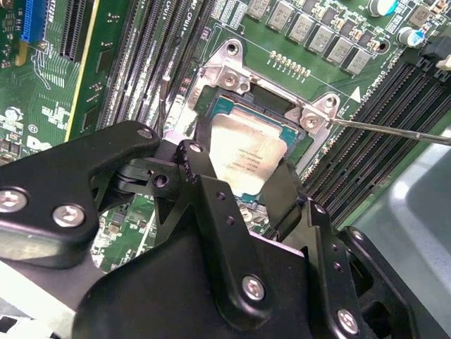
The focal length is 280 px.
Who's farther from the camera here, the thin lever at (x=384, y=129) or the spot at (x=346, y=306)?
the thin lever at (x=384, y=129)
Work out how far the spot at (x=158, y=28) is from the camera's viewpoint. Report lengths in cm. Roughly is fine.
~13 centimetres
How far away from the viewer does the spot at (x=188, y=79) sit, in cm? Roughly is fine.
~14 centimetres
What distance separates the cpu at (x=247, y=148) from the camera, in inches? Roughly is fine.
~6 inches
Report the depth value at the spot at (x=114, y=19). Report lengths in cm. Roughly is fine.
~11 centimetres
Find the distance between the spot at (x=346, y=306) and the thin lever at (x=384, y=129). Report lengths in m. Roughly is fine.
~0.07 metres
